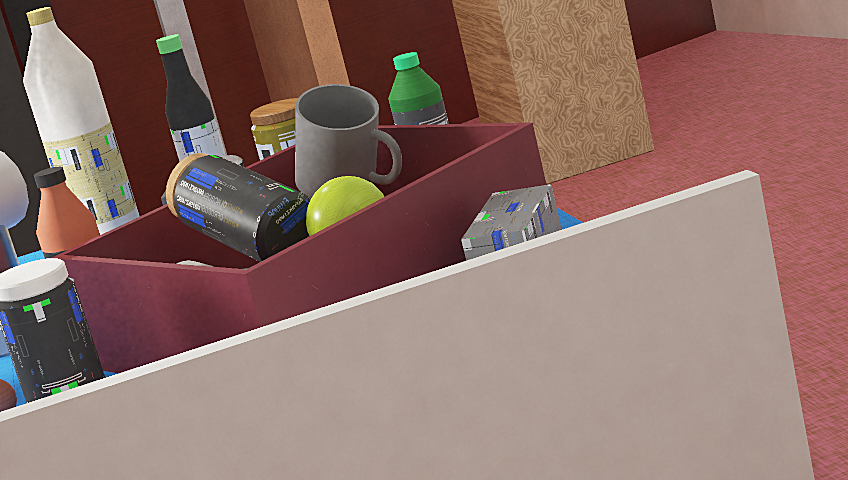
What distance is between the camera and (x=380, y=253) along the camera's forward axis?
56.87 inches

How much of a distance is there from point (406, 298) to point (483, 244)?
263 mm

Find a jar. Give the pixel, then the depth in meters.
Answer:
(46, 329), 1.368 meters

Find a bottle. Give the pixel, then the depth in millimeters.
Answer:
[76,123], 1930 millimeters

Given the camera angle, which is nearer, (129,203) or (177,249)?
(177,249)

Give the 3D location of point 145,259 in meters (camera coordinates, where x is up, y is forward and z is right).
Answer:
(-0.020, 1.609, -0.287)

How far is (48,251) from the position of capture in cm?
158.5

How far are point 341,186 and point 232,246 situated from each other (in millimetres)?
137

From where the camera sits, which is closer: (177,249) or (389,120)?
(177,249)

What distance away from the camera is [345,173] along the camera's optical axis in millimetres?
1651

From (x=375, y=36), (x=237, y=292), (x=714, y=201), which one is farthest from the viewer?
(x=375, y=36)

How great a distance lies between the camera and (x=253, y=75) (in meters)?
4.515

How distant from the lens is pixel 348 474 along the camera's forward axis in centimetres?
117.6

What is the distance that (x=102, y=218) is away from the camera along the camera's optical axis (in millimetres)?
1965

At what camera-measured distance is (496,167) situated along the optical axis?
1.556m

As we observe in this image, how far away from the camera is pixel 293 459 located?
3.809 ft

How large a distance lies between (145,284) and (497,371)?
1.330 ft

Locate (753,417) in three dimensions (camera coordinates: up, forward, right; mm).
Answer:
(-143, 1262, 266)

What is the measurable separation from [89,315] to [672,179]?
8.020ft
